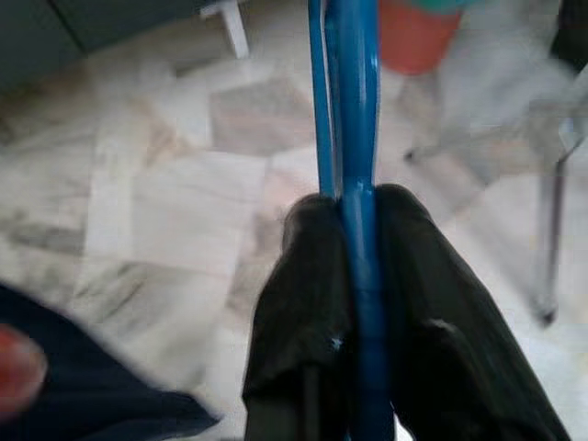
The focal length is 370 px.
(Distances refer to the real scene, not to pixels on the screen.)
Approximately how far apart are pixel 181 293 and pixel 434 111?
71.4cm

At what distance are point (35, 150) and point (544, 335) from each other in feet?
3.976

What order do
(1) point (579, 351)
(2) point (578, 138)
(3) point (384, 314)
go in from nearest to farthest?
(3) point (384, 314)
(2) point (578, 138)
(1) point (579, 351)

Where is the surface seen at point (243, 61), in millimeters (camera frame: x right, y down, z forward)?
(-141, -431, 1028)

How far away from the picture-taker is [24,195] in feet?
2.930

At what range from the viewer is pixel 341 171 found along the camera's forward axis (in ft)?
0.269

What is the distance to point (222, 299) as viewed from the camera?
76.1 cm

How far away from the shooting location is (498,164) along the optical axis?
0.819 metres

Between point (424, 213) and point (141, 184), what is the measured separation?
89.3cm

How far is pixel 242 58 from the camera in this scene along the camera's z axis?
1033 millimetres

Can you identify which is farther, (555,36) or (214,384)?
(555,36)

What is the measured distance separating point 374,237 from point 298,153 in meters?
0.804

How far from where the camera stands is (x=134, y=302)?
0.773 meters

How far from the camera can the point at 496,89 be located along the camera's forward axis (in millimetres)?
897

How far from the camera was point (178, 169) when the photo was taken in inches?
34.91

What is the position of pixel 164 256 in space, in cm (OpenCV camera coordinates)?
(-28.3, 9.0, 80.6)

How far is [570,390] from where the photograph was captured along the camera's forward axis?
61.1cm

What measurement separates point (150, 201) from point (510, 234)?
2.598 feet

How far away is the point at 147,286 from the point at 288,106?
1.774 feet

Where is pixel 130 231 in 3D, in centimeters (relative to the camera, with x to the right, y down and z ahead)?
(-37.2, 3.5, 83.3)

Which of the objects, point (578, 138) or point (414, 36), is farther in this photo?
point (414, 36)

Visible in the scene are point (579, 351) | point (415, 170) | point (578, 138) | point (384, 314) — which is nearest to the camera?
point (384, 314)

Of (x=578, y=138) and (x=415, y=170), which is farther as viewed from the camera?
(x=415, y=170)
